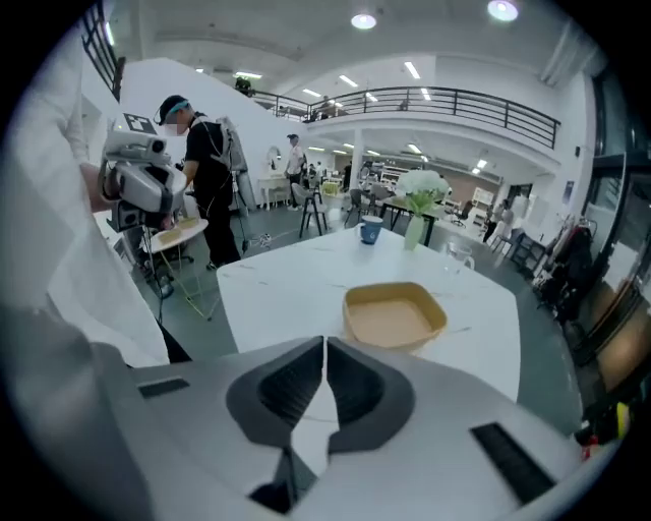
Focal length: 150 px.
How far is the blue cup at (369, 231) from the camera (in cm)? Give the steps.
Actual span: about 10.0 cm
Edge pixels: (366, 244), (373, 216)
Span in the image = sqrt((373 - 366)^2 + (244 - 216)^2) = 29 px
Distance = focal length * actual span / span in the image = 150 * 10.0 / 29 = 51.7 cm
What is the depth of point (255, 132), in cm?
278.9
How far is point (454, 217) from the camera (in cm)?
392.2
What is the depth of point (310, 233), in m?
2.458
